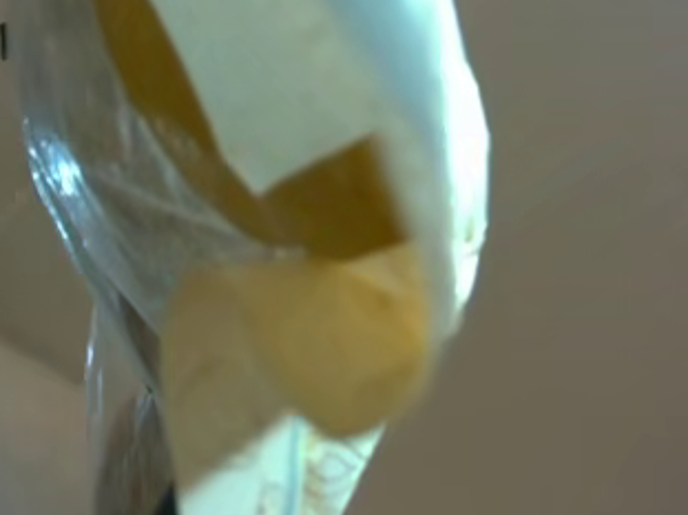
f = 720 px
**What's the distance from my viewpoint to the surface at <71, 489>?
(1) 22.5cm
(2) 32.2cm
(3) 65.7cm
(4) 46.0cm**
(4)

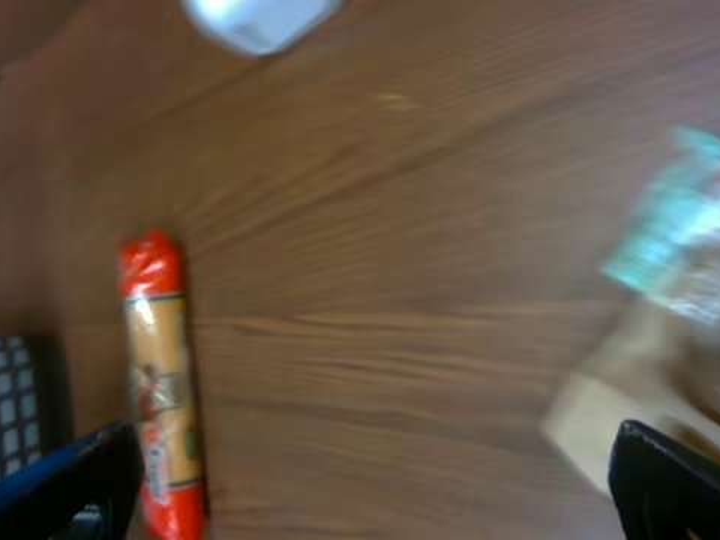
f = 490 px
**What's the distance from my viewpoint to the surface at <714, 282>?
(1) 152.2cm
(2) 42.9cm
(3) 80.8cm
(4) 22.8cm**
(4)

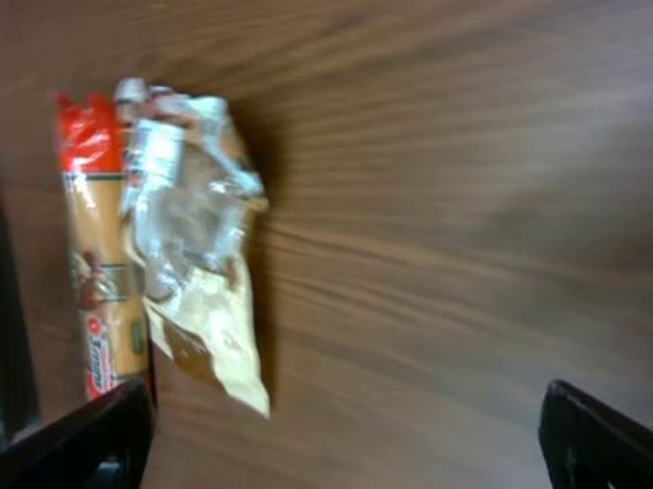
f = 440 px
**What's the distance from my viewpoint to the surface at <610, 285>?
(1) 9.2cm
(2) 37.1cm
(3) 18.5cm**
(3)

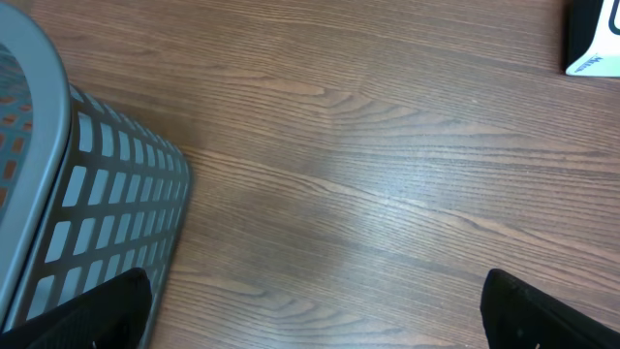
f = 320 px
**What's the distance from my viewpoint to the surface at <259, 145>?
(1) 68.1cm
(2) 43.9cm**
(2)

